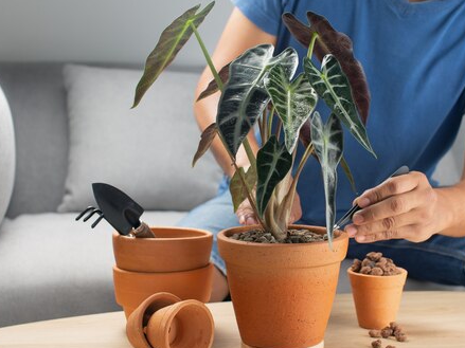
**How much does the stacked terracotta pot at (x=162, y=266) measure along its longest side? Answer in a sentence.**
It's 0.12 metres long.

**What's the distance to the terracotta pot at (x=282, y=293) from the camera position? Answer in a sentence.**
That's 1.47 metres.

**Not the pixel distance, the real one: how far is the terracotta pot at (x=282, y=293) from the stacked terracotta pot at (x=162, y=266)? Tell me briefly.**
Roughly 0.18 metres.

